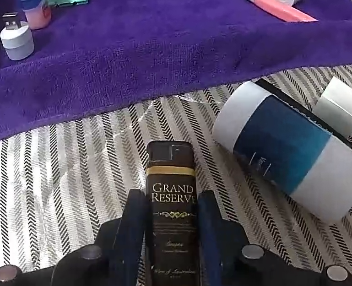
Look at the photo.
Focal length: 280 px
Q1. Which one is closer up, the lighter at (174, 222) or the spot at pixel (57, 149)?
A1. the lighter at (174, 222)

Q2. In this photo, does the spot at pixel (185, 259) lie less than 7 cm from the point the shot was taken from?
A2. no

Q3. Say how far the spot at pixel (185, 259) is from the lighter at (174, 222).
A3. about 1.7 cm

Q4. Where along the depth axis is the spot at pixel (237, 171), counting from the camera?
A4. about 14.1 cm

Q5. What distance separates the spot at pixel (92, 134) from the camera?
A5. about 15.0 cm

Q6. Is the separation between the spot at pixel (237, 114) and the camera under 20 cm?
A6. yes

